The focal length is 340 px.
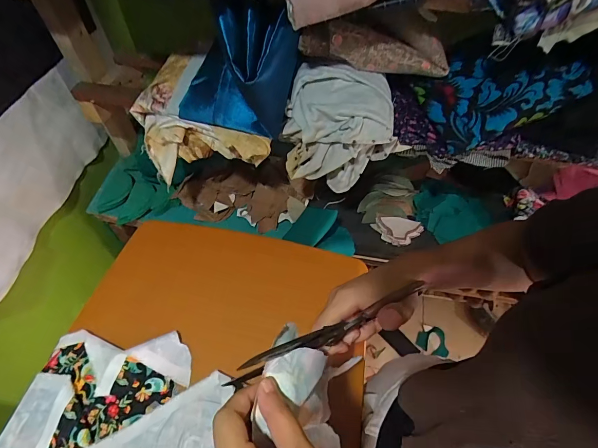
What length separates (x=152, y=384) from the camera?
19.71 inches

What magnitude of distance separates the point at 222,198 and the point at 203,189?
0.05m

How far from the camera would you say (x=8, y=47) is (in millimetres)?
615

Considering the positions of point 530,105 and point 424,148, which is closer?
point 530,105

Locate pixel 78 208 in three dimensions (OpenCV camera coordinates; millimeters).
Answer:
(-570, -41, 876)

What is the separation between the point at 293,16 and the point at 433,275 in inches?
14.39

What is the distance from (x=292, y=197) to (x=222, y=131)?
27.3 cm

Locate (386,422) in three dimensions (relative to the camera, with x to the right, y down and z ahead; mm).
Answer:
(99, 225, 384)

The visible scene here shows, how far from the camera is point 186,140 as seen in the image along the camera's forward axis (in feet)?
2.07

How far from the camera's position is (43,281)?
2.690ft

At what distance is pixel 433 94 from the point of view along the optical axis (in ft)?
1.89

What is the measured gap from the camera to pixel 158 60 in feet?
2.61

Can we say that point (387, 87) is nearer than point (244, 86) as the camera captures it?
No

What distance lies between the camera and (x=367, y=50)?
1.776 feet

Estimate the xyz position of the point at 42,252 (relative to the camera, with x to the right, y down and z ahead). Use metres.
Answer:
(-0.619, 0.069, 0.816)

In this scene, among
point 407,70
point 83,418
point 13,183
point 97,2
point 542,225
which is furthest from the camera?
point 97,2

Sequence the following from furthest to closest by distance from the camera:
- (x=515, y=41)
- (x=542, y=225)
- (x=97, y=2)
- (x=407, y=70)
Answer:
(x=97, y=2) → (x=407, y=70) → (x=515, y=41) → (x=542, y=225)

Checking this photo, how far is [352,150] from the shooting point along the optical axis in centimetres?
56.1

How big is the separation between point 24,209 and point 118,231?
0.791 ft

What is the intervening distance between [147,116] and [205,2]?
21.9cm

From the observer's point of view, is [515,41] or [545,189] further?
[545,189]

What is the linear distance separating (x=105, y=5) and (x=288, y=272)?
2.473ft

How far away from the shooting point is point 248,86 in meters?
0.48
